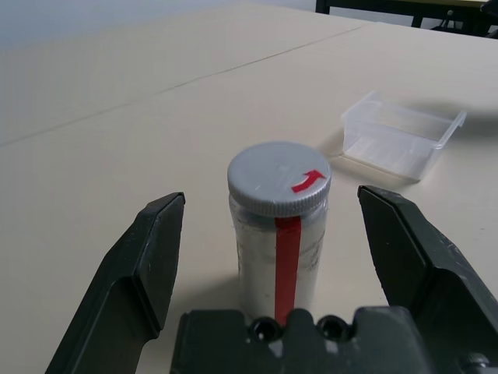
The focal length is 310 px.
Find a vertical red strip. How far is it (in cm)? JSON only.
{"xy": [288, 226], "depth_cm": 13.0}
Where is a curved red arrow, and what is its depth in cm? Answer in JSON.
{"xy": [313, 175], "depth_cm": 13.3}
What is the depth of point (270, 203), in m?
0.124
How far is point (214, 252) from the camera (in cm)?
24.0
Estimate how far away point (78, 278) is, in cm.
22.3
